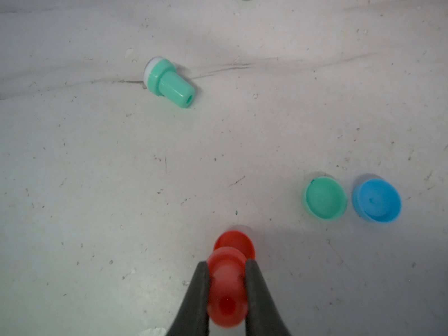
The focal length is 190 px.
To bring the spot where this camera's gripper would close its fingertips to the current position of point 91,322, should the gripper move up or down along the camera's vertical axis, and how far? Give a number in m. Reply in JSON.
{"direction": "down", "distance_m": 0.043}

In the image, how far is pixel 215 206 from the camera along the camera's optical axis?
0.440 ft

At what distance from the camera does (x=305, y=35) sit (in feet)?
0.54

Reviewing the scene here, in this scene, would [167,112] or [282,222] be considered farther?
[167,112]

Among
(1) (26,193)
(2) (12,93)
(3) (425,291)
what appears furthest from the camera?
(2) (12,93)

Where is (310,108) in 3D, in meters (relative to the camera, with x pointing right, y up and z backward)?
(0.068, 0.044, -0.147)

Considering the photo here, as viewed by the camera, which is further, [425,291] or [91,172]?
[91,172]

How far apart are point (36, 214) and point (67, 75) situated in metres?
0.12

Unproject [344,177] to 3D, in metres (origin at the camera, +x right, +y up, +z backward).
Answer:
(0.085, -0.006, -0.132)

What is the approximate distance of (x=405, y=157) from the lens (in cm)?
13.3

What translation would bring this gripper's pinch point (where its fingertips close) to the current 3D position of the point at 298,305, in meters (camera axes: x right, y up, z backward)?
(0.044, -0.030, -0.020)

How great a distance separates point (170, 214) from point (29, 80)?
0.18 m

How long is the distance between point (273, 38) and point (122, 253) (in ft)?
0.66

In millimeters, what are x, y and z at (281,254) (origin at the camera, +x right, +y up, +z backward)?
(38, -52, -124)

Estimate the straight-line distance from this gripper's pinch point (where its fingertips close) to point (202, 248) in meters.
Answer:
0.04

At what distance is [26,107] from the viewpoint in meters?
0.17

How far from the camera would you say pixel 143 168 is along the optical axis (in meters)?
0.14

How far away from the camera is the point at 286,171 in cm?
13.6

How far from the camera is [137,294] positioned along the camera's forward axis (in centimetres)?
12.5

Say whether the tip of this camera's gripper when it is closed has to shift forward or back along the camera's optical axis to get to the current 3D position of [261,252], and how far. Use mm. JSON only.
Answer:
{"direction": "forward", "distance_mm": 29}

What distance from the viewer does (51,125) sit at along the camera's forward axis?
6.30 inches

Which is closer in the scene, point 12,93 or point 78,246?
point 78,246

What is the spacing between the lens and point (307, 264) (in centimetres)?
12.2

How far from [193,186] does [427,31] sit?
230 millimetres

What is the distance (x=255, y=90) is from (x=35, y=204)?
19.0cm

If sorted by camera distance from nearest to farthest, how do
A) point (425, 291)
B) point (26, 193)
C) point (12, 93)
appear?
point (425, 291) < point (26, 193) < point (12, 93)
